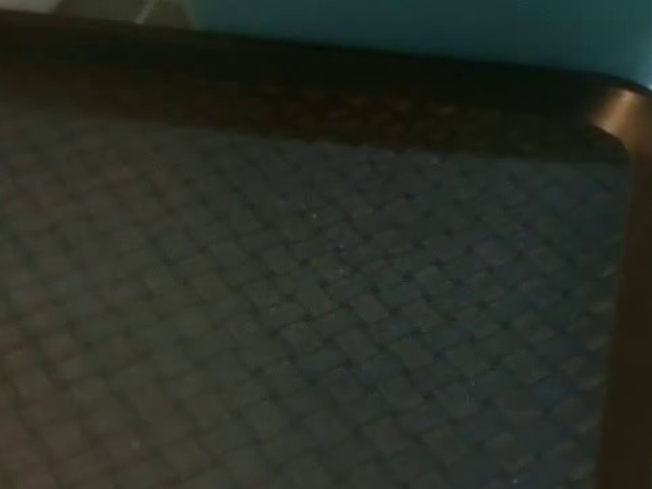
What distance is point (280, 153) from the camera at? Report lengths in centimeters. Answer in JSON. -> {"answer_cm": 37.4}
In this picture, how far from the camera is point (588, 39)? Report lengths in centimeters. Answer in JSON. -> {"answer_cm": 38.1}
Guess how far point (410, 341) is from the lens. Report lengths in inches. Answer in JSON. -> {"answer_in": 12.1}
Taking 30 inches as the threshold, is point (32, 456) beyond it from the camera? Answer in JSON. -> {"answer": false}
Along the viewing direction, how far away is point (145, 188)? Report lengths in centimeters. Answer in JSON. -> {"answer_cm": 36.4}
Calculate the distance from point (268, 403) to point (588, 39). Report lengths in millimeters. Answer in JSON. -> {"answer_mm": 165}
